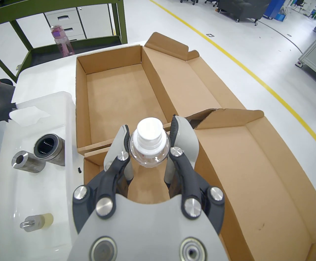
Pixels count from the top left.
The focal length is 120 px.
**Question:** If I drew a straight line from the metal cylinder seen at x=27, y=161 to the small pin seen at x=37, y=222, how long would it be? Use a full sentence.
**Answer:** Taking depth into account, the metal cylinder seen at x=27, y=161 and the small pin seen at x=37, y=222 are 11.7 cm apart.

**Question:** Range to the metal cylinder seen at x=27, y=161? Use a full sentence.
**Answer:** Seen from the camera, the metal cylinder seen at x=27, y=161 lies at a depth of 22.2 cm.

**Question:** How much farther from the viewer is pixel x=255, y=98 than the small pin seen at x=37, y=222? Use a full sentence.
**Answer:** The extra depth of pixel x=255, y=98 over the small pin seen at x=37, y=222 is 106.8 cm.

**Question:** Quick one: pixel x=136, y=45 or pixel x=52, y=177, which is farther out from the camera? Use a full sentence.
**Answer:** Seen from the camera, of pixel x=52, y=177 and pixel x=136, y=45 the further one is pixel x=136, y=45.

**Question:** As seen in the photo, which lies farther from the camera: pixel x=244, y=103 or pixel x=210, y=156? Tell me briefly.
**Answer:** For pixel x=244, y=103 versus pixel x=210, y=156, the deeper object is pixel x=244, y=103.

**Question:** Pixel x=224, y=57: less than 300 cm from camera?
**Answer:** yes

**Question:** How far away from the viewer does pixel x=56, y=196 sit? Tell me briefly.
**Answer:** Looking through the camera, pixel x=56, y=196 is about 23.5 cm away.

